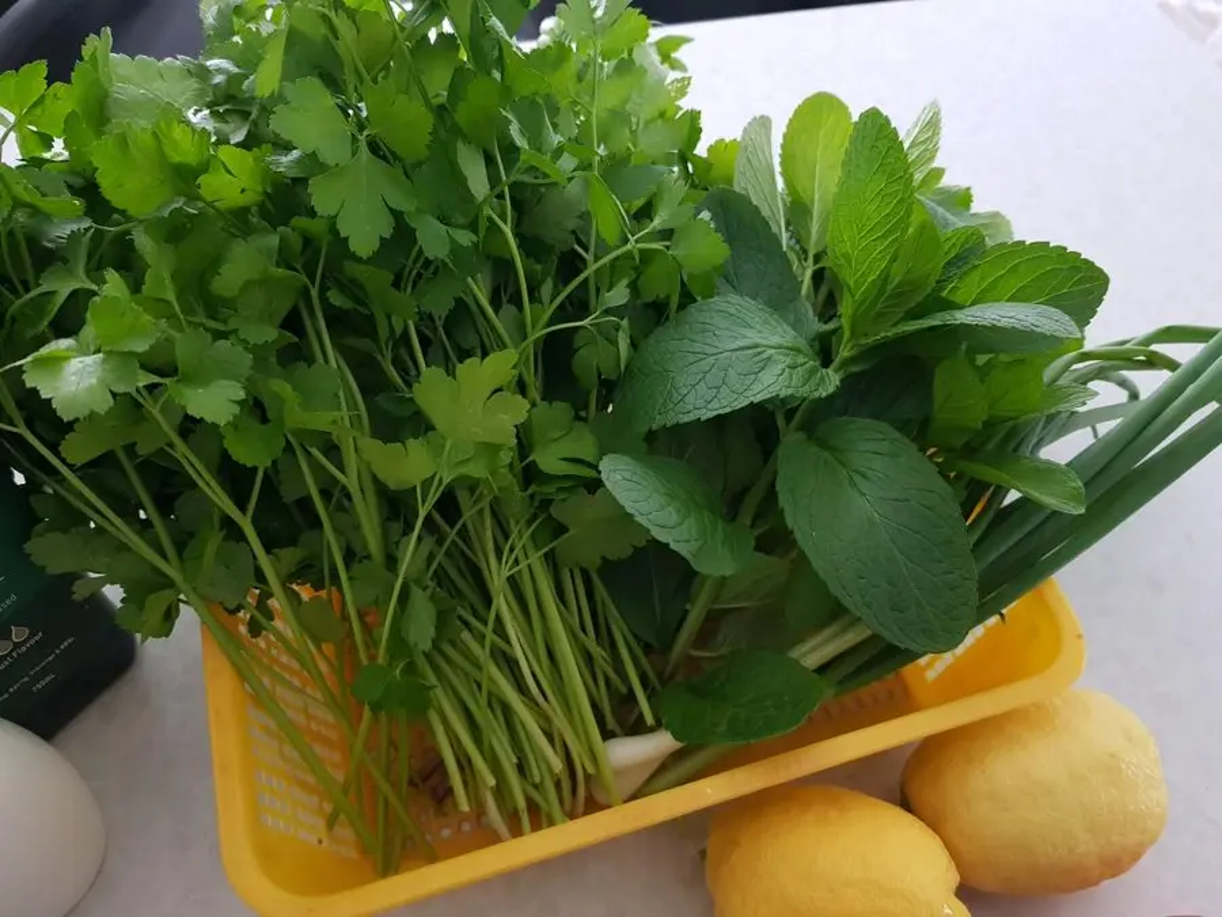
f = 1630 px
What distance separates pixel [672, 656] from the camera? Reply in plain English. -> Pixel [672, 656] appears at a camera distance of 56.0 cm.
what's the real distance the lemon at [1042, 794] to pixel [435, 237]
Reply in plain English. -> The actual distance between the lemon at [1042, 794] and pixel [435, 237] is close to 25.6 cm.
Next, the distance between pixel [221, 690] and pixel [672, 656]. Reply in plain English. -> The estimated distance from pixel [672, 656] to pixel [221, 690] is 15.1 cm.
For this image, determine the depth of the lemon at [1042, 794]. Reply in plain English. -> In this image, the depth of the lemon at [1042, 794] is roughly 51.6 cm.
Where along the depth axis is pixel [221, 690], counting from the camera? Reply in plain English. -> From the lens, pixel [221, 690] is about 52.2 cm away.
